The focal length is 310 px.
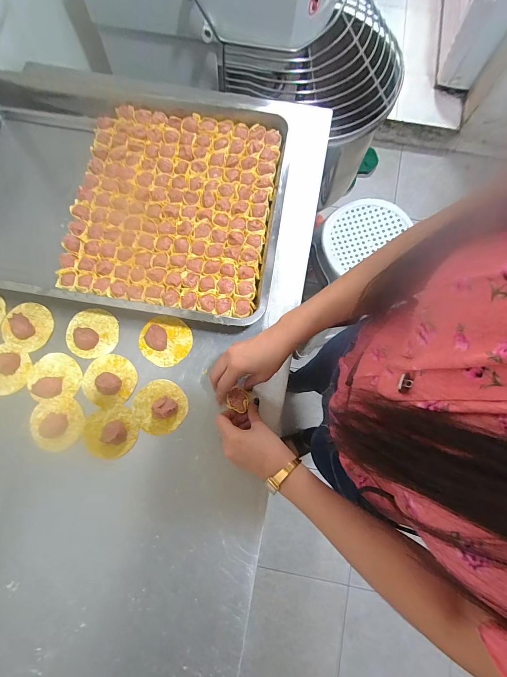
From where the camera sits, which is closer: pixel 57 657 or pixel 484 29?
pixel 57 657

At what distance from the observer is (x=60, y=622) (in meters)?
0.355

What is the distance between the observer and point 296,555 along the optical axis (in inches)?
41.69

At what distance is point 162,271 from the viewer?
0.502 metres

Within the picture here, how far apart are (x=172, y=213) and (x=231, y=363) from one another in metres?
0.291

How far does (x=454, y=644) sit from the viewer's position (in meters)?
0.234

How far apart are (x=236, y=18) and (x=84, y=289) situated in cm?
63.3

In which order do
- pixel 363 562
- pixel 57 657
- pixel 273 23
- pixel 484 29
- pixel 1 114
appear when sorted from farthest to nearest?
pixel 484 29 → pixel 273 23 → pixel 1 114 → pixel 57 657 → pixel 363 562

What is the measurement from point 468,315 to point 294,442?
1058 mm

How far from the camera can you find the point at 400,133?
163.4 centimetres

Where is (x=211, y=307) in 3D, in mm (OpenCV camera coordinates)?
(-69, -40, 489)

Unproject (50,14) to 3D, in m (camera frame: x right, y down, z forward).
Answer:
(-0.454, -0.694, 0.763)

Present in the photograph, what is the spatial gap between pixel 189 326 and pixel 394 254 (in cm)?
30.4

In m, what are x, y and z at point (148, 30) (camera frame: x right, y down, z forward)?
(-0.237, -0.650, 0.762)

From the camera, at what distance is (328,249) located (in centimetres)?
92.0

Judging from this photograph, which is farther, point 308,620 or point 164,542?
point 308,620

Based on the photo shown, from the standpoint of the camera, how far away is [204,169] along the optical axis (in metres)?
0.567

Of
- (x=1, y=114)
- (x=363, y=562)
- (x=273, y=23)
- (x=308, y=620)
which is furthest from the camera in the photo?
(x=308, y=620)

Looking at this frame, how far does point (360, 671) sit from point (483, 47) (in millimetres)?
2426

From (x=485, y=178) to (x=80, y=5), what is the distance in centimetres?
159.8

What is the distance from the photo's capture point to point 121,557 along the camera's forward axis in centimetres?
38.6

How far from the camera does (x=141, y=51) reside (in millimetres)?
813

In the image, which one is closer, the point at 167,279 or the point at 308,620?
the point at 167,279
